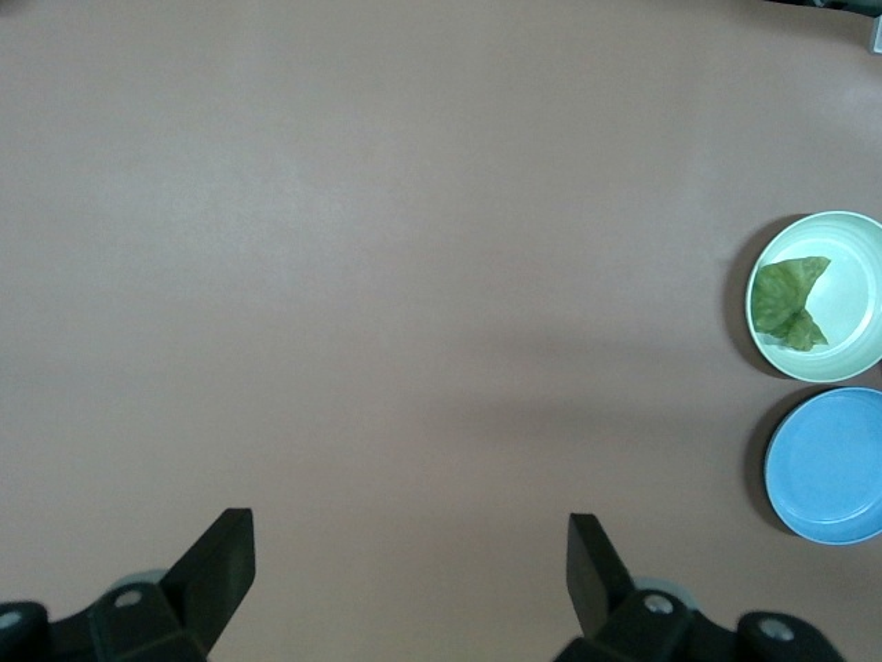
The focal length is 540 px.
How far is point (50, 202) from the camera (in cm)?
58.0
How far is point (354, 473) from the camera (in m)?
0.64
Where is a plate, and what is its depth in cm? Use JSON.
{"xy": [824, 448], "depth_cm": 65.4}
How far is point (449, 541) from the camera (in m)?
0.65
